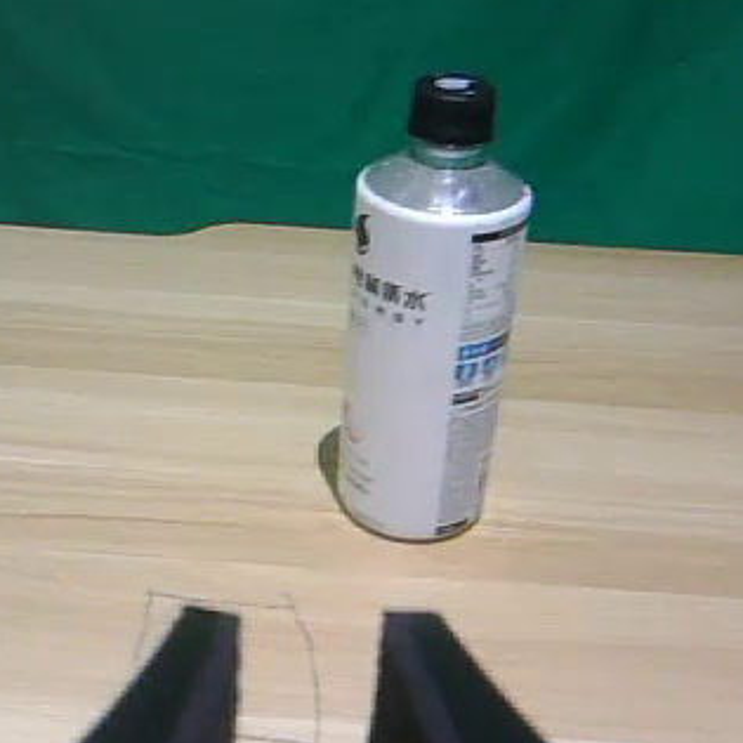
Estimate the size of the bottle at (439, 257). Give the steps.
Physical size ≈ 19.0 cm
Opposite edges: (421, 538), (452, 74)
Size in the image = √((452 − 421)² + (538 − 74)²) = 465 px
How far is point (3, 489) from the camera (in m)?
0.51
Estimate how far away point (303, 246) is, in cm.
73.0
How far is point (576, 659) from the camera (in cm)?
44.6
